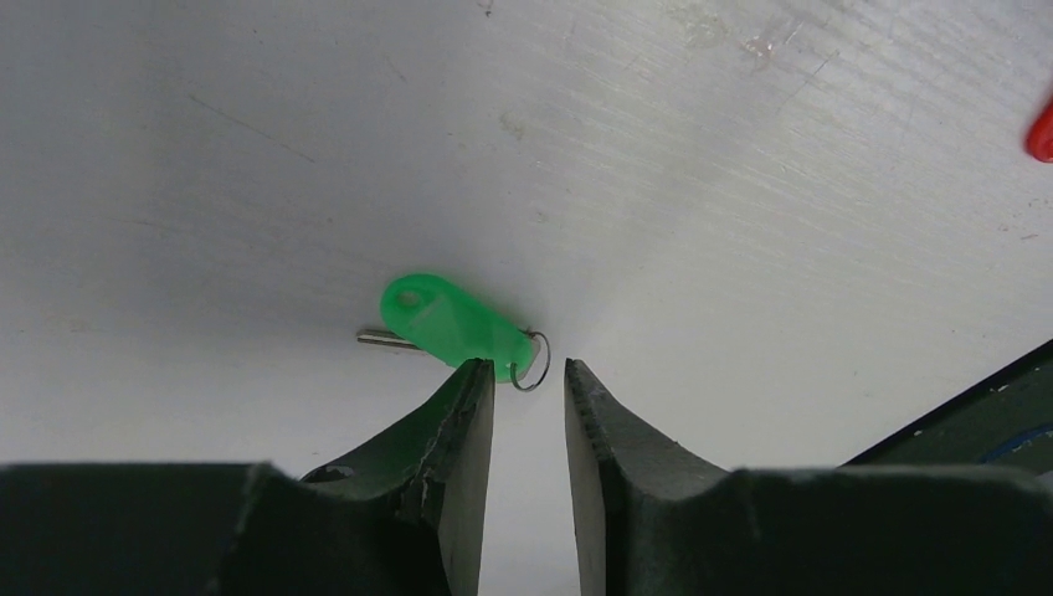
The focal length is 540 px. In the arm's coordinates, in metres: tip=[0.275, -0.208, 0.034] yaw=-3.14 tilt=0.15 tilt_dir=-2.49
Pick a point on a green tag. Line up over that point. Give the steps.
Green tag: pixel (432, 316)
Where the gripper would land: (524, 343)
Gap right in the image ≈ -0.025 m
Gap up in the image ≈ 0.014 m
Image right, in the arm's axes = (cos(yaw), sin(yaw)) = (cos(-3.14), sin(-3.14)) = (-1.000, -0.002)
Image up, in the arm's axes = (-sin(yaw), cos(yaw)) = (0.002, -1.000)
Move = gap right × image right + gap up × image up = -0.025 × (-1.000, -0.002) + 0.014 × (0.002, -1.000) = (0.025, -0.014) m
New position = tip + move = (0.275, -0.208) + (0.025, -0.014) = (0.300, -0.222) m
Distance to move = √(0.025² + (-0.014)²) = 0.029 m
Already lined up (within 0.02 m)? 0.029 ≥ 0.02, so no
